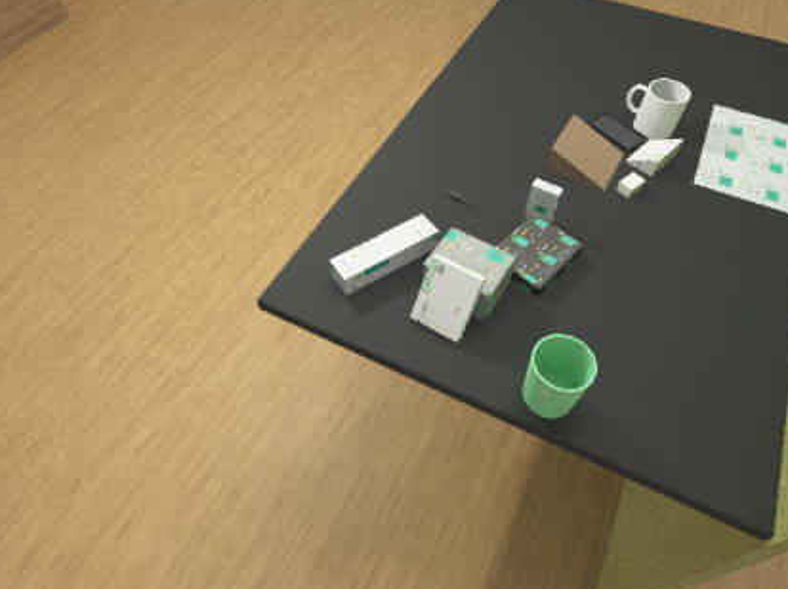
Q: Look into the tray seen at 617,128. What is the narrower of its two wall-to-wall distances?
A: 6.2 cm
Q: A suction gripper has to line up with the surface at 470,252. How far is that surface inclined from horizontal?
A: 0°
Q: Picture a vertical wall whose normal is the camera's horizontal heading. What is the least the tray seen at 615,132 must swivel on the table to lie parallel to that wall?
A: 54°
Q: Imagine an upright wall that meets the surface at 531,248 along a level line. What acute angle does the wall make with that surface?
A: 90°
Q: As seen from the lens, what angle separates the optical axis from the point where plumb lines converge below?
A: 35°
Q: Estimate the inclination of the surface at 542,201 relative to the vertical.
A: 1°
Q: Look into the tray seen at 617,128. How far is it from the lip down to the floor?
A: 0.8 cm
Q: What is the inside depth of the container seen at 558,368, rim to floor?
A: 10.1 cm
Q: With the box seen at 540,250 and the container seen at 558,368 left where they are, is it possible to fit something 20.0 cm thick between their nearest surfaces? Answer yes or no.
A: no
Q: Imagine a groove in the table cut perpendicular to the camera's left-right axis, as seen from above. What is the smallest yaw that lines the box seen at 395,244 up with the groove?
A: 56°
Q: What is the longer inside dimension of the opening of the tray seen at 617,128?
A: 11.5 cm
